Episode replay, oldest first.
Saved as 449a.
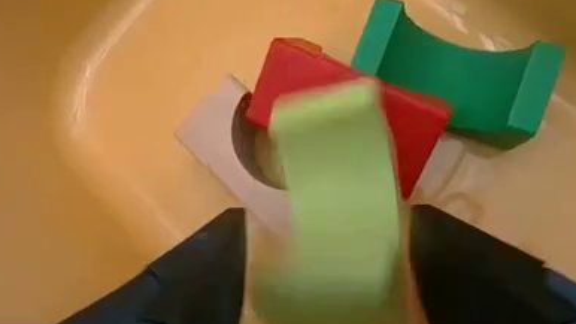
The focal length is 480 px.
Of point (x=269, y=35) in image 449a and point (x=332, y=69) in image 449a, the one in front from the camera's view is point (x=332, y=69) in image 449a.
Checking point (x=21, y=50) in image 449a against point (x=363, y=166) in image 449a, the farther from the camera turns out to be point (x=21, y=50) in image 449a.
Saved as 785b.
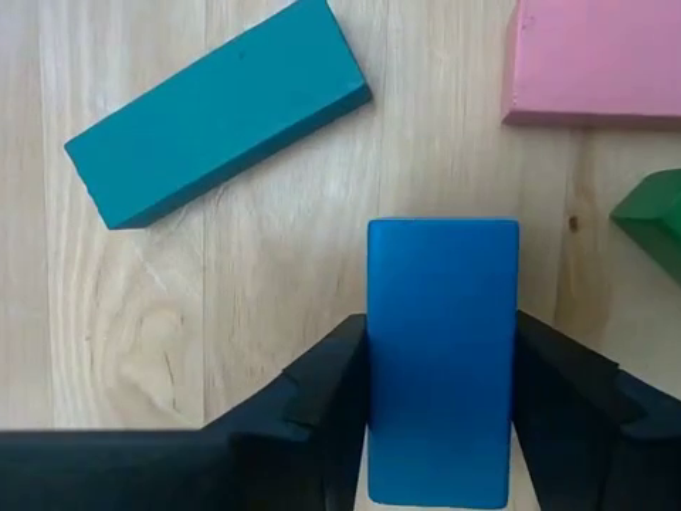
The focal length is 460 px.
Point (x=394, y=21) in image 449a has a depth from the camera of 15.4 cm.
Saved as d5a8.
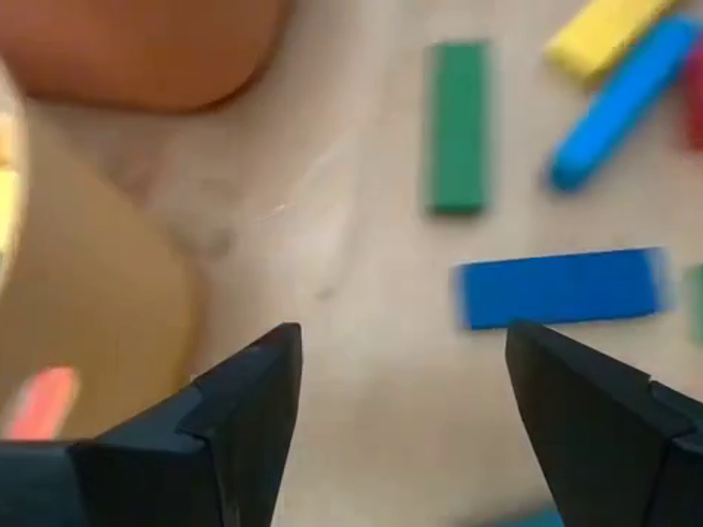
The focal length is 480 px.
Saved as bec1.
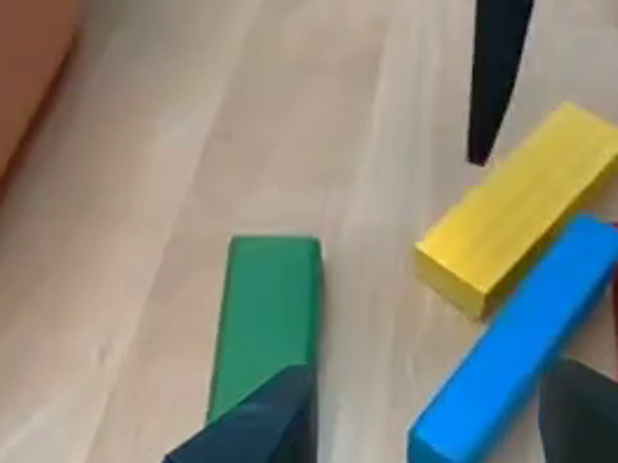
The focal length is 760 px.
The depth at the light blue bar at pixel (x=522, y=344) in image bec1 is 17.1 cm.
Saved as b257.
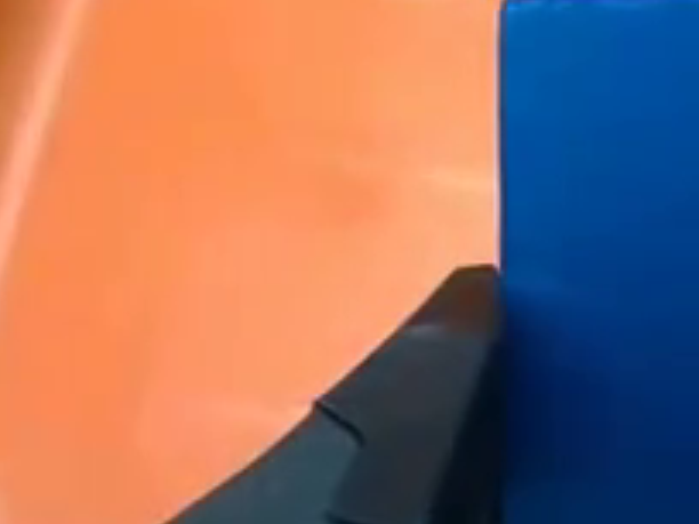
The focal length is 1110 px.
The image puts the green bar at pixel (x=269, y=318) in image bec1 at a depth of 18.9 cm.
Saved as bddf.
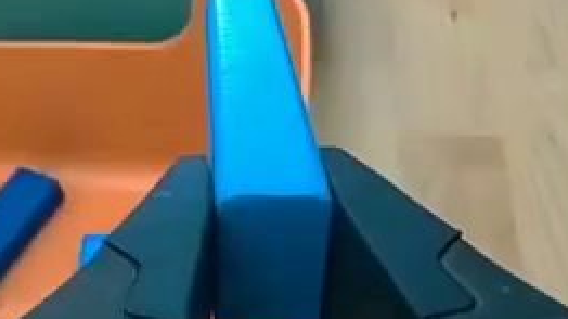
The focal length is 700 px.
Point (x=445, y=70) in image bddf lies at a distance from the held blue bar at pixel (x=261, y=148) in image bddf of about 30.3 cm.
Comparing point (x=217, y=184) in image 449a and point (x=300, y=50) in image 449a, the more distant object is point (x=217, y=184) in image 449a.
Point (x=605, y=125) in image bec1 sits 21.9 cm from the camera.
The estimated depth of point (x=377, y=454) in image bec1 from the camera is 18.1 cm.
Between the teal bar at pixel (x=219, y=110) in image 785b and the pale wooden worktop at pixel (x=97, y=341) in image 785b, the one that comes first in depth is the teal bar.
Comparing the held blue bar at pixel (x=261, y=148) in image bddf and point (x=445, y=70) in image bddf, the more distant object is point (x=445, y=70) in image bddf.
